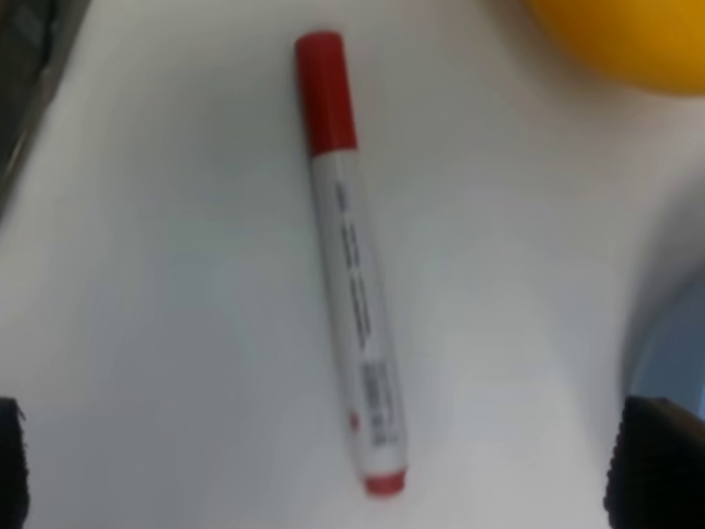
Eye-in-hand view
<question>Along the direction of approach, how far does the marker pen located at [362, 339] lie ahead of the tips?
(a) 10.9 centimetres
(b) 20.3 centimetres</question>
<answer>a</answer>
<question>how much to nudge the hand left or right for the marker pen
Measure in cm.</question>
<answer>1.8 centimetres right</answer>
